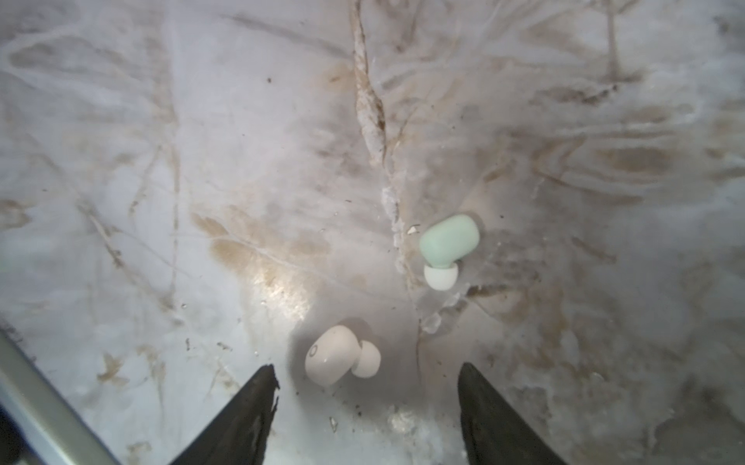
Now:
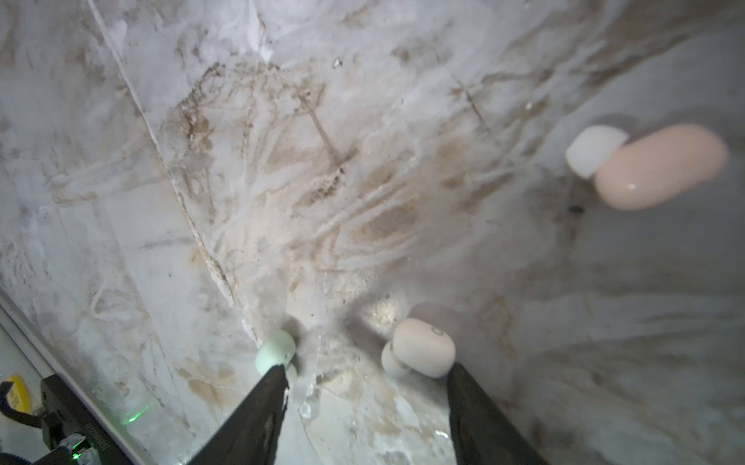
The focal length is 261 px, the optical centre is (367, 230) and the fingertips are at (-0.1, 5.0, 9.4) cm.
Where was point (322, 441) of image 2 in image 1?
[438, 365]
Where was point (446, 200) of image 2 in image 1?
[702, 165]
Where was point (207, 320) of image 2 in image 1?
[314, 167]
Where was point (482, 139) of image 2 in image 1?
out of view
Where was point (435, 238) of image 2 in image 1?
[676, 193]
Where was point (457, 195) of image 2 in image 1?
[713, 165]
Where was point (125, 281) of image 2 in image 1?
[144, 46]
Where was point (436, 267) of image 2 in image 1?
[666, 218]
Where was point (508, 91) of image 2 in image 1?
out of view
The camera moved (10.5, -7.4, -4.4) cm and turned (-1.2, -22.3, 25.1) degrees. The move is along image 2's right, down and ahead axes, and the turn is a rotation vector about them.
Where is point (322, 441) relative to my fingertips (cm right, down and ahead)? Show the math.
Match in image 1: (438, 365)
Lens distortion: small
Without the rotation = (438, 365) rotated by (1.2, 22.3, -25.1) degrees = (632, 314)
Disparity in x = 632 - 322 = 310 px
Pixels from centre = 632 - 367 = 265 px
Depth = (focal length * move right - pixels from centre * move ahead) / disparity = (261 * 10.5 - 265 * (-4.4)) / 310 = (2740.5 - (-1166)) / 310 = 3906.5 / 310 = 12.6 cm
Right of the camera: about -2.2 cm
Down from the camera: about 9.6 cm
From the fingertips = (right, down, depth) - fingertips = (-2.2, 9.6, 12.6) - (-0.1, 5.0, 9.4) = (-2.1, 4.6, 3.2) cm
Between the fingers? no
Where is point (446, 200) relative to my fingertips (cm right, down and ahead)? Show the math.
Match in image 1: (702, 165)
Lens distortion: small
Without the rotation = (702, 165) rotated by (1.2, 22.3, -25.1) degrees = (1113, -250)
Disparity in x = 1113 - 446 = 667 px
Pixels from centre = 1113 - 367 = 746 px
Depth = (focal length * move right - pixels from centre * move ahead) / disparity = (261 * 10.5 - 746 * (-4.4)) / 667 = (2740.5 - (-3282.4)) / 667 = 6022.9 / 667 = 9.0 cm
Right of the camera: about 2.8 cm
Down from the camera: about -0.9 cm
From the fingertips = (right, down, depth) - fingertips = (2.8, -0.9, 9.0) - (-0.1, 5.0, 9.4) = (2.9, -5.9, -0.4) cm
Between the fingers? no
